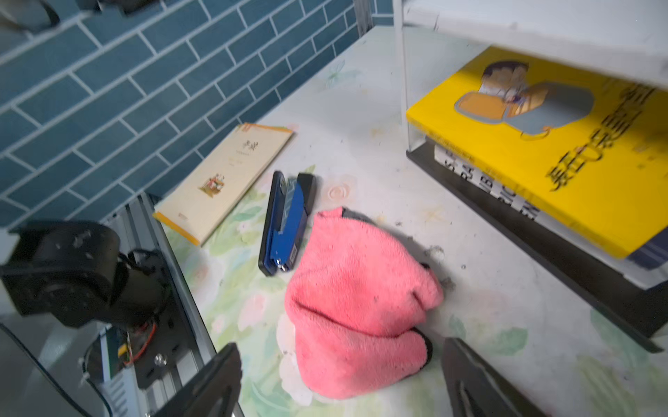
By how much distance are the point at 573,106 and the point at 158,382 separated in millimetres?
499

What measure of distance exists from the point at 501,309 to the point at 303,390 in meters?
0.20

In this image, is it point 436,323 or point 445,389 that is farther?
point 436,323

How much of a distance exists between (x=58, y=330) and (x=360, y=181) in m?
0.52

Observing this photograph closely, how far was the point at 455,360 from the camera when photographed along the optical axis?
82 millimetres

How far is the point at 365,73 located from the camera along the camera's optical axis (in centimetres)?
52.9

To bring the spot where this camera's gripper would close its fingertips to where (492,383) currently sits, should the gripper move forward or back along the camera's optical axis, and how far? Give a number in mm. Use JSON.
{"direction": "back", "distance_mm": 29}

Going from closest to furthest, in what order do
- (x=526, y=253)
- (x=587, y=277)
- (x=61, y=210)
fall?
(x=587, y=277) → (x=526, y=253) → (x=61, y=210)

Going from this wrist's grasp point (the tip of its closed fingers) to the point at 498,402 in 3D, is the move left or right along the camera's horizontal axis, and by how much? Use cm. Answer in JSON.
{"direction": "right", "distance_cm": 4.1}

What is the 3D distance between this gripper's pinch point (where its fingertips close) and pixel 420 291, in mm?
128

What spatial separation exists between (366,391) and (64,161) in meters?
0.61

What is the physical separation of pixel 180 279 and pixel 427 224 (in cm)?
36.1

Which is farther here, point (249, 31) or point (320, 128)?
point (249, 31)

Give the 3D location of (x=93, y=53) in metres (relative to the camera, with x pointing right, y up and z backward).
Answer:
(-0.409, 0.255, -0.394)

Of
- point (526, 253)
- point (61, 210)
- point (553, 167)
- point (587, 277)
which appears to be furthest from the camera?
point (61, 210)

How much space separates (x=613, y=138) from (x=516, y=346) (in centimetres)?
17.0

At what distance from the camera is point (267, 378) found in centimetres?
24.4

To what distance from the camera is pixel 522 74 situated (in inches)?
9.40

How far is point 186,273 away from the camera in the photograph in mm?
357

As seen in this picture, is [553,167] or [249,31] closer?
[553,167]

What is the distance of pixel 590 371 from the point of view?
0.590 feet

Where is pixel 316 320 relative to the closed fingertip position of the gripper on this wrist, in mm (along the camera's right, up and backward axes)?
(-19, -36, -112)

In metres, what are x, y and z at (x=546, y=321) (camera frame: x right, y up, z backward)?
(0.183, -0.086, -0.204)

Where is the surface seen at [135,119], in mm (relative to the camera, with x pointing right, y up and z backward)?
(-401, 180, -464)

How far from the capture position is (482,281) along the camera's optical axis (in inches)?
9.26

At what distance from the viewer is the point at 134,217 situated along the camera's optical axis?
48.0 centimetres

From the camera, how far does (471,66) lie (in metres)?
0.27
